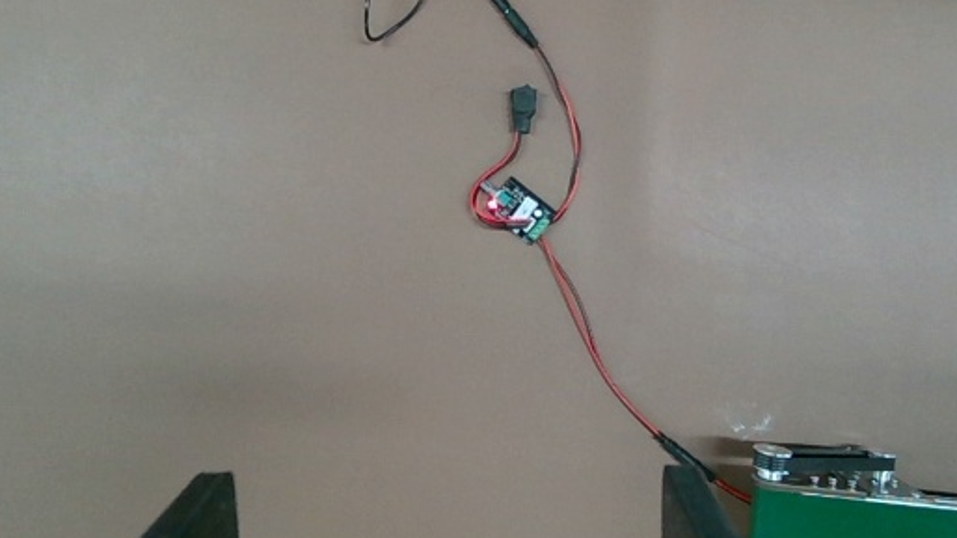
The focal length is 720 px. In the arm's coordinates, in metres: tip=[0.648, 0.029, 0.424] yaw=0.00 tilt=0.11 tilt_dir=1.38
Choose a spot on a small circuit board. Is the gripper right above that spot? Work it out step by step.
Small circuit board: at (520, 205)
Going straight down, the gripper lands at: (477, 298)
Error right in the picture: about 0.036 m
Error up in the picture: about 0.076 m
Picture right, in the arm's axes = (cos(yaw), sin(yaw)) = (cos(0.00), sin(0.00)) = (1.000, 0.000)
Picture up, in the arm's axes = (-sin(yaw), cos(yaw)) = (0.000, 1.000)
Move = error right * picture right + error up * picture up = 0.036 * (1.000, 0.000) + 0.076 * (0.000, 1.000) = (0.036, 0.076) m
Goal = tip + move = (0.648, 0.029) + (0.036, 0.076) = (0.684, 0.105) m
Distance to move = sqrt(0.036^2 + 0.076^2) = 0.084 m
Lined up (within 0.02 m)? 0.084 >= 0.02, so no
